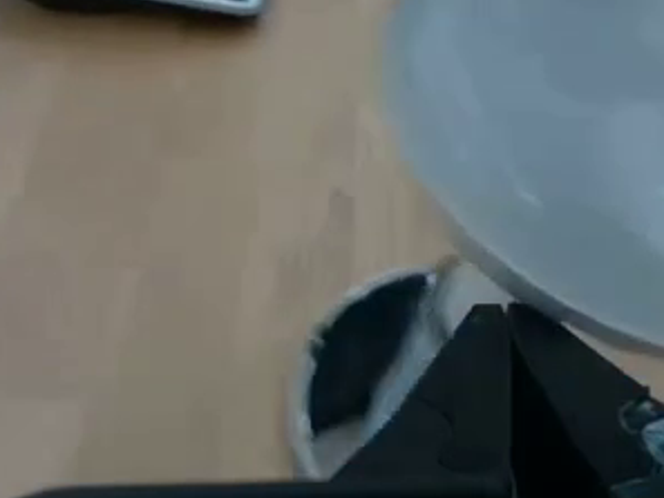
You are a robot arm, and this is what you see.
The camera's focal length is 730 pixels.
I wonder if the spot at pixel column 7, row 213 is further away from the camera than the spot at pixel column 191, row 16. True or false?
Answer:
false
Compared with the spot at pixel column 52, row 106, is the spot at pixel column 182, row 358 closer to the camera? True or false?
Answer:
true
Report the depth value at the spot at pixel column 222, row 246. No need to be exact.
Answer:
about 285 mm
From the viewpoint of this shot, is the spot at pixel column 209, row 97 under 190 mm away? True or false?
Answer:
false
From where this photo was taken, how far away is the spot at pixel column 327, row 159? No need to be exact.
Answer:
about 318 mm
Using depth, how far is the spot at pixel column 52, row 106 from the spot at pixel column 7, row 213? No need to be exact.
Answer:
about 57 mm
